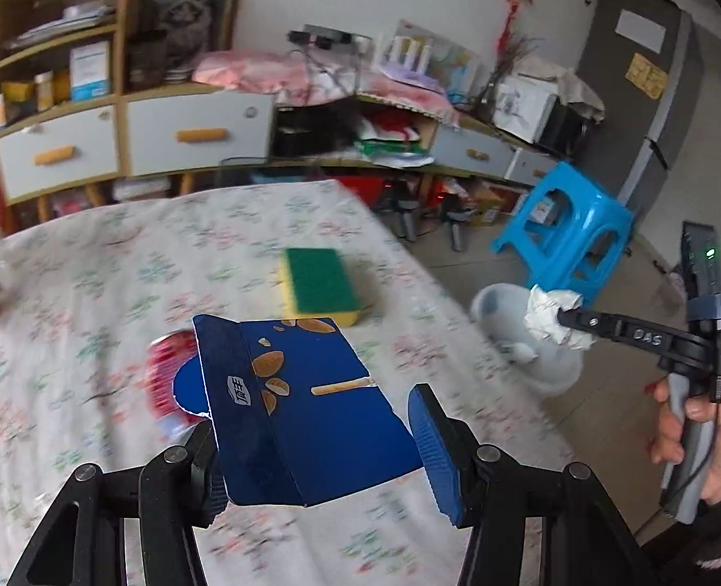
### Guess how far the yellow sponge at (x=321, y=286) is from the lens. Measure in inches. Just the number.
13.0

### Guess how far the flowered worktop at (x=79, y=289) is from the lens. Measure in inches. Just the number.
10.4

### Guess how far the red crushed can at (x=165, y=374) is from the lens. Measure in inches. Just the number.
8.3

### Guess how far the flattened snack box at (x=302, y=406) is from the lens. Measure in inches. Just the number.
3.9

